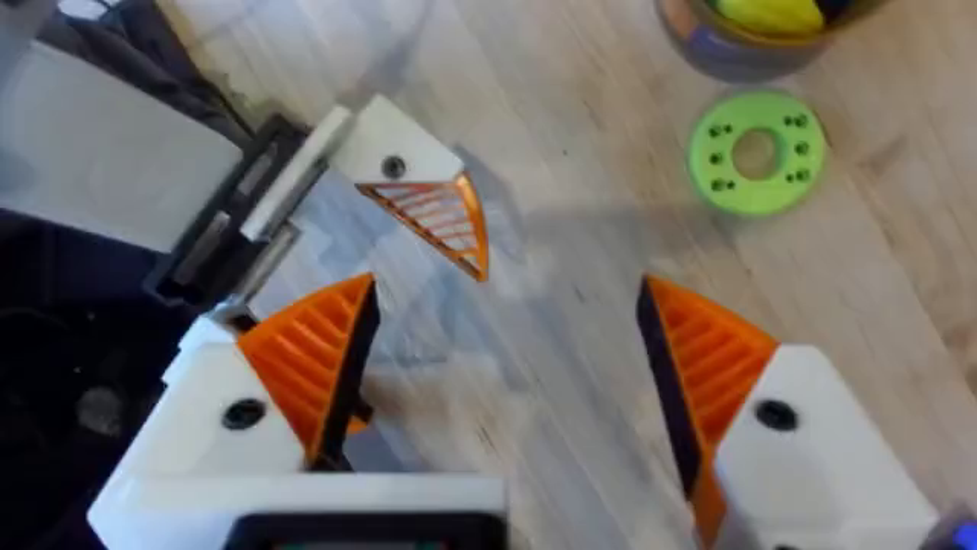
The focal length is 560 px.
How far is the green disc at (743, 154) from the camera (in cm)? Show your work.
Actual span ≈ 9.2 cm
Opposite edges: (689, 154), (825, 154)
Apparent span = 825 - 689 = 136 px
Depth = focal length · actual span / apparent span = 560 · 9.2 / 136 = 37.9 cm
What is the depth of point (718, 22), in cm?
30.5
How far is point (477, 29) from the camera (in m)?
0.41
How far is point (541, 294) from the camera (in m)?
0.44
